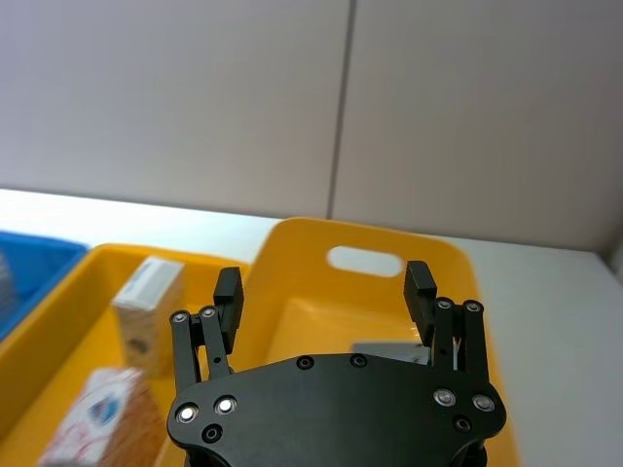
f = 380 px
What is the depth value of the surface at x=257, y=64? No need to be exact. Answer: 0.47 metres
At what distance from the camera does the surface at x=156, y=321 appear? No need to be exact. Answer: 0.32 metres
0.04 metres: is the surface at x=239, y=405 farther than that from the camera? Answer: yes
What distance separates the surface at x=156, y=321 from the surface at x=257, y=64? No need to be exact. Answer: 0.32 metres
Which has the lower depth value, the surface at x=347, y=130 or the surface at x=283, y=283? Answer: the surface at x=283, y=283
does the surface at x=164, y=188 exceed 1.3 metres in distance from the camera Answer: no
